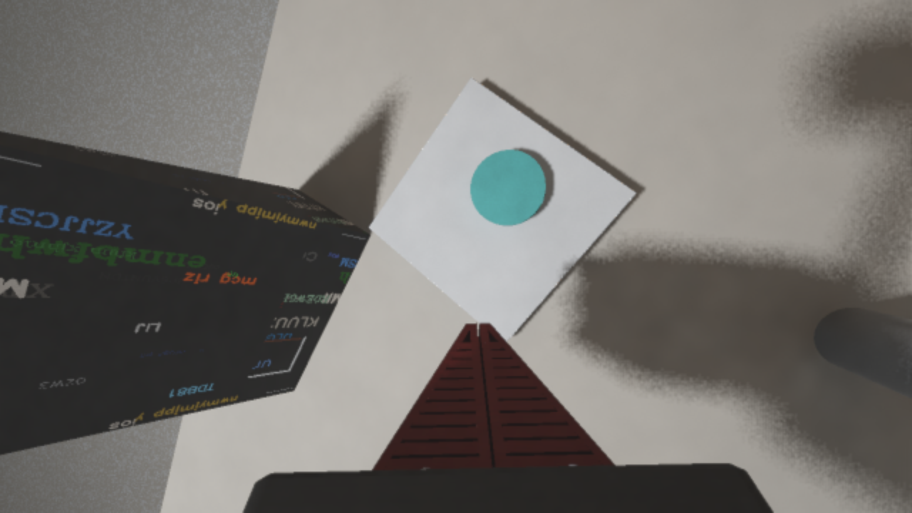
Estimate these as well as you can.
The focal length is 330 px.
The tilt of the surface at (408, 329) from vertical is 90 deg.
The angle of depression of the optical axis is 74 deg.
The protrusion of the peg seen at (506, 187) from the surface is 10 mm.
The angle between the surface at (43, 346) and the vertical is 21 deg.
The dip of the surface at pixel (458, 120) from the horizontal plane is 0 deg.
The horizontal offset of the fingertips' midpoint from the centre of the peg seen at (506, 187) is 70 mm.
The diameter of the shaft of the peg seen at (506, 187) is 45 mm.
